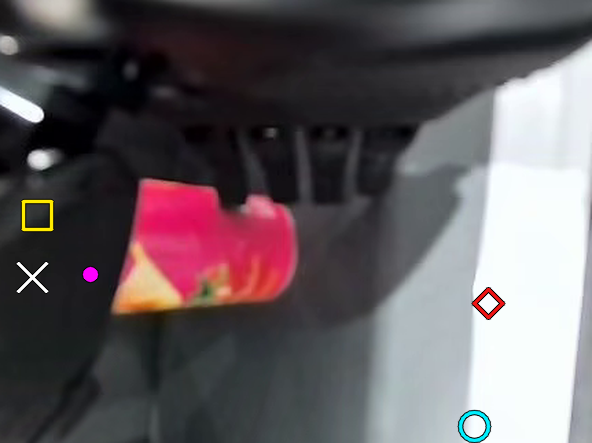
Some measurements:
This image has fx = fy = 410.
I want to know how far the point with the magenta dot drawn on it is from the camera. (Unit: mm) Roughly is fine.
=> Depth: 80 mm.
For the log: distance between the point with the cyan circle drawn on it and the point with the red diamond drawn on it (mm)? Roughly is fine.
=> Approximately 53 mm.
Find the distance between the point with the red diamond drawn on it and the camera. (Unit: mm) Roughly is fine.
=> The depth is 172 mm.
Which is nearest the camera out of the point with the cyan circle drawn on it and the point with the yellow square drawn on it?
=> The point with the yellow square drawn on it is closer to the camera.
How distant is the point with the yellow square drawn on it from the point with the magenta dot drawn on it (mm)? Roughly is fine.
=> It comes to 19 mm.
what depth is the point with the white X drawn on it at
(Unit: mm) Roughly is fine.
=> It's 69 mm away.
